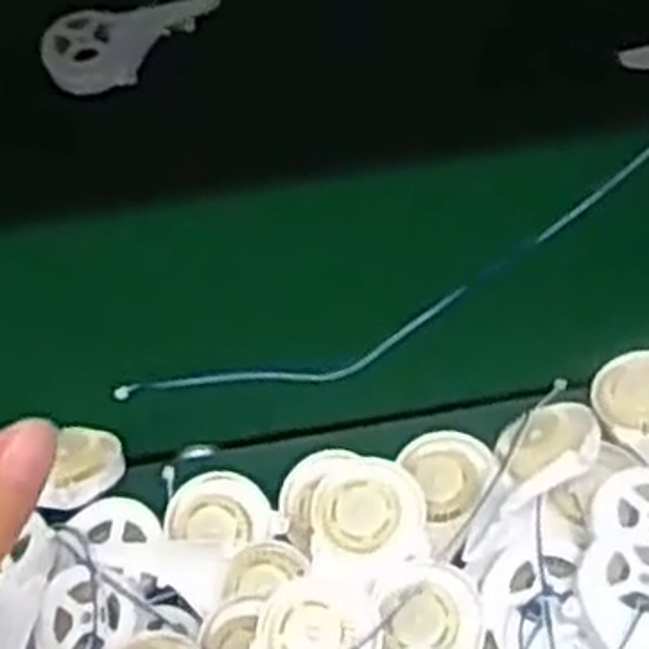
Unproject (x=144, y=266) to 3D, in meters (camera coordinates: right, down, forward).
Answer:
(-0.088, -0.028, 0.593)

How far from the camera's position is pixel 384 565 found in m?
0.45

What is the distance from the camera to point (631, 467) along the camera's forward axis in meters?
0.47

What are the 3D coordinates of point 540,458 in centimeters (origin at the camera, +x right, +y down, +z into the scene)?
(8.6, 5.3, 46.7)

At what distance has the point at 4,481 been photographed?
0.30 meters

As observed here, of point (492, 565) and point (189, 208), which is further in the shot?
point (189, 208)

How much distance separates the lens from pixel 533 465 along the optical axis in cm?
46.7

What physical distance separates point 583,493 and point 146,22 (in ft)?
1.10

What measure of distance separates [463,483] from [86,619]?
15.8 cm

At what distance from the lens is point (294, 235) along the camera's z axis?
58.9cm

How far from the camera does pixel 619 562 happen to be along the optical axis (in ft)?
1.39

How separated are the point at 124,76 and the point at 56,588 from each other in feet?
0.90

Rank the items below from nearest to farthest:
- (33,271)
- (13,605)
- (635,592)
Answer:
1. (635,592)
2. (13,605)
3. (33,271)

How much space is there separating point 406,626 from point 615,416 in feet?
0.43

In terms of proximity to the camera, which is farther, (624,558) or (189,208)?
(189,208)

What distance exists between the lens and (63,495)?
48.7 centimetres

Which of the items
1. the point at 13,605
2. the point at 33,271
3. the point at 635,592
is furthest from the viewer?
the point at 33,271

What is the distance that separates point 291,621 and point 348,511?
56 mm

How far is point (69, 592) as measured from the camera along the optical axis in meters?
0.46

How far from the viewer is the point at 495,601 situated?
1.447 ft

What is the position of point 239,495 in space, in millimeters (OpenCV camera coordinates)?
(-35, 70, 484)

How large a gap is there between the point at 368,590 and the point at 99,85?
1.024 ft

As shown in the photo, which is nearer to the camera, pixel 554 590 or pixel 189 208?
pixel 554 590
